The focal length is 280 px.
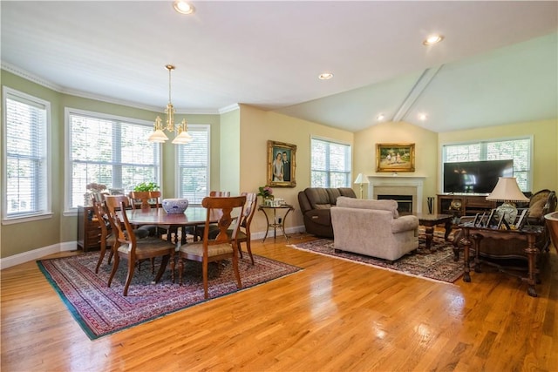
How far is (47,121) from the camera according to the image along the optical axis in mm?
4117

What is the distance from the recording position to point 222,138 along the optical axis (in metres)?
5.59

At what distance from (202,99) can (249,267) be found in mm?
3073

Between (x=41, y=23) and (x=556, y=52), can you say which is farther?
(x=556, y=52)

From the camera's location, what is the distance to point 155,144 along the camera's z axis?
5.45m

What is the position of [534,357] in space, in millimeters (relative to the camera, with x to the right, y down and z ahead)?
(1603, 1080, 1763)

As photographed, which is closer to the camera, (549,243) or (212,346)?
(212,346)

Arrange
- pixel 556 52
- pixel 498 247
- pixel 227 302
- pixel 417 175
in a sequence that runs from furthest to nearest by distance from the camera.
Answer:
pixel 417 175 > pixel 556 52 > pixel 498 247 > pixel 227 302

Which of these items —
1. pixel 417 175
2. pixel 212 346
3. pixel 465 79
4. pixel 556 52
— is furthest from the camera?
pixel 417 175

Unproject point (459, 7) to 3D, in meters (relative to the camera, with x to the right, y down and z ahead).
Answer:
(1.45, -1.44, 2.26)

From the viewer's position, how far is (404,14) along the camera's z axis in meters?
2.36

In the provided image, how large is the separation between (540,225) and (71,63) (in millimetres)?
6337

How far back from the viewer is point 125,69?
3.59 metres

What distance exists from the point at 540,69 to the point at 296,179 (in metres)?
4.69

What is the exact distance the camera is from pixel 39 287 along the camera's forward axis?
290 cm

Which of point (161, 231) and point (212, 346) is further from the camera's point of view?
point (161, 231)

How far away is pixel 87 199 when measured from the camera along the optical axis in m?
4.42

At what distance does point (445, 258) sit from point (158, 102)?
211 inches

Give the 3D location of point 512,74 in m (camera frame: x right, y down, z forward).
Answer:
(4.16, -1.99, 5.00)

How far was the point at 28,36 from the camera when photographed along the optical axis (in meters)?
2.80

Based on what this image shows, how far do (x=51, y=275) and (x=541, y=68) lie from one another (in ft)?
25.6

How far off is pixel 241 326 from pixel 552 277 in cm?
360

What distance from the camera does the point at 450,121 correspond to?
6.90 meters
